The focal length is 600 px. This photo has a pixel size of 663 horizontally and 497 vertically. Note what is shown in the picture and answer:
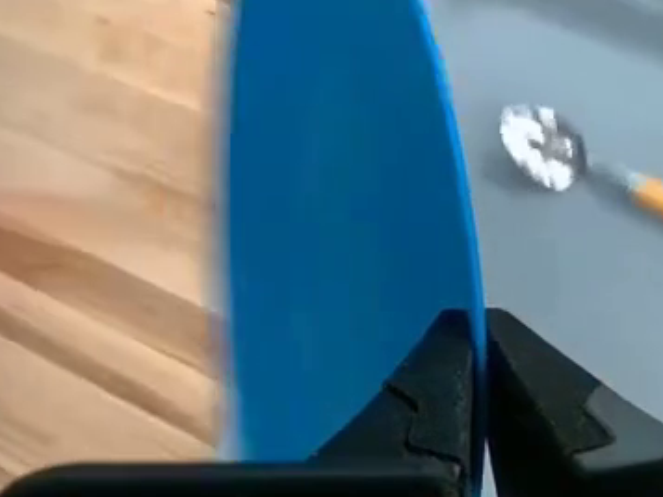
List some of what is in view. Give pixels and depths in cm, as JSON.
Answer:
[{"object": "spoon", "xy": [632, 191], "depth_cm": 37.5}]

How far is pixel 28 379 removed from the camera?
0.509 m

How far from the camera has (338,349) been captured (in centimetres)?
15.7

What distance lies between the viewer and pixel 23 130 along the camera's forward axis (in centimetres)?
53.4

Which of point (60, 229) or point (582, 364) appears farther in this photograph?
point (60, 229)

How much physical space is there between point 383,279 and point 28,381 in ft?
1.498

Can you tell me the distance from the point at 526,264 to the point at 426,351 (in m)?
0.333

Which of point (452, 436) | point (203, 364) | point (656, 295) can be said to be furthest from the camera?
point (203, 364)

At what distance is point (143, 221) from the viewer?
0.491 meters

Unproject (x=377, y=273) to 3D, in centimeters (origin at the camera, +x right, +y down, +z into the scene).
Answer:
(1.1, 0.6, 13.9)

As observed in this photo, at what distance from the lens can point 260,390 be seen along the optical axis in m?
0.193

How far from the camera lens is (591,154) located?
1.273 ft

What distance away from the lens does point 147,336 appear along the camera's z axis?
48.0cm

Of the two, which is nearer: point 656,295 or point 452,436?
point 452,436

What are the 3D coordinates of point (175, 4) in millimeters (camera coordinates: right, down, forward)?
(-124, -197, 500)

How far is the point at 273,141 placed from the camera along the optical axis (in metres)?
0.173

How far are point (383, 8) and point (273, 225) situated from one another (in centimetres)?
7.8
